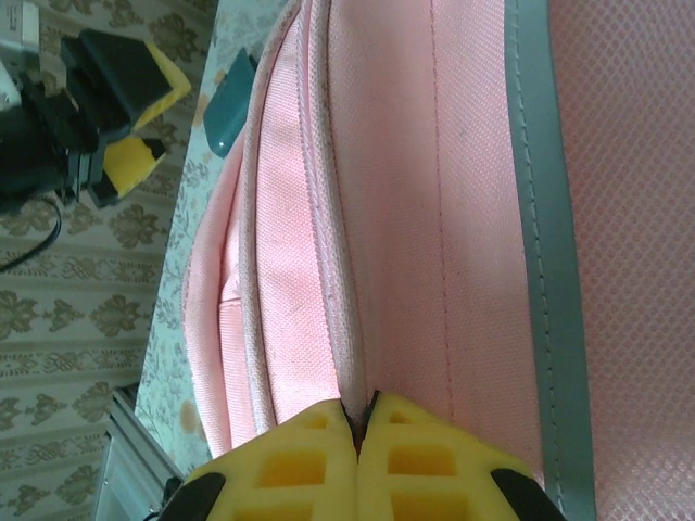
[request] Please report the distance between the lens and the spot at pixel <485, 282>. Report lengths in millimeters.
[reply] Around 106 millimeters.
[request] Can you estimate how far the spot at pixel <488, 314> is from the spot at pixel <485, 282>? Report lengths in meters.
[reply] Around 0.008 meters.
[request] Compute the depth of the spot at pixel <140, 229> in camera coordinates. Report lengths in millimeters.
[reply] Around 639 millimeters.
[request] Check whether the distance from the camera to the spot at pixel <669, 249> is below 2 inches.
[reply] No.
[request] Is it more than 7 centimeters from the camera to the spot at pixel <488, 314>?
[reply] Yes.
